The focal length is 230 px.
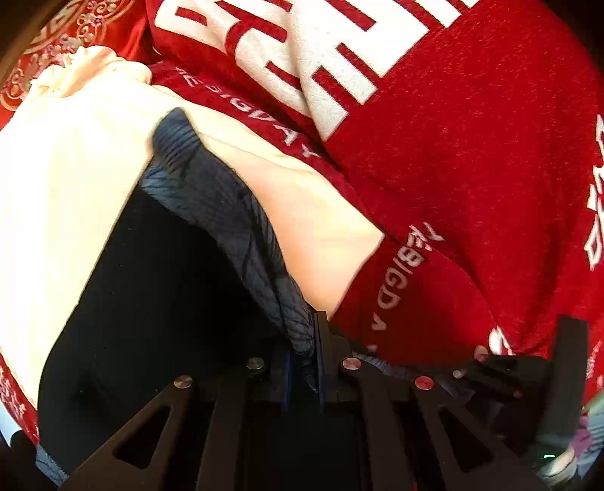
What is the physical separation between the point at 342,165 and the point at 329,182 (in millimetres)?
37

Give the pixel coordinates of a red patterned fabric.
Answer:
(68, 34)

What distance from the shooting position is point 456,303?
0.269m

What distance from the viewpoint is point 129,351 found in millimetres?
110

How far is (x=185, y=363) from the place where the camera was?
0.400ft

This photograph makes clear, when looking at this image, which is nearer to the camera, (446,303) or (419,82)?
(419,82)

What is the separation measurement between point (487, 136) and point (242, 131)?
0.252 meters

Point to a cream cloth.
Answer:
(68,170)

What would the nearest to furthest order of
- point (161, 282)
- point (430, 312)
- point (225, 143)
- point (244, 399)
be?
point (244, 399) < point (161, 282) < point (225, 143) < point (430, 312)

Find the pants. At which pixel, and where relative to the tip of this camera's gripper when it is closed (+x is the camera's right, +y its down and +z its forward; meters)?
[151, 294], offset (-0.099, -0.011, -0.003)

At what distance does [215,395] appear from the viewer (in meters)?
0.063

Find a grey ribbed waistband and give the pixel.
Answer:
(223,210)

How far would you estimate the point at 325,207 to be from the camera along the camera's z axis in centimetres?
21.7

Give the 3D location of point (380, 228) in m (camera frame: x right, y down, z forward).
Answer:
(0.099, -0.037, 0.289)

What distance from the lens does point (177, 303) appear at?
13.4 centimetres

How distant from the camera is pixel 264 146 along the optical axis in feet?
0.686

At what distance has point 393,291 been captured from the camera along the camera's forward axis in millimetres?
272

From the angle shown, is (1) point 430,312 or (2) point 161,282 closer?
(2) point 161,282

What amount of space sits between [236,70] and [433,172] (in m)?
0.245

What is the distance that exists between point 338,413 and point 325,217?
6.81 inches

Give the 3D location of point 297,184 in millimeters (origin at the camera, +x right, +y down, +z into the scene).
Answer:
(-5, -68, 210)
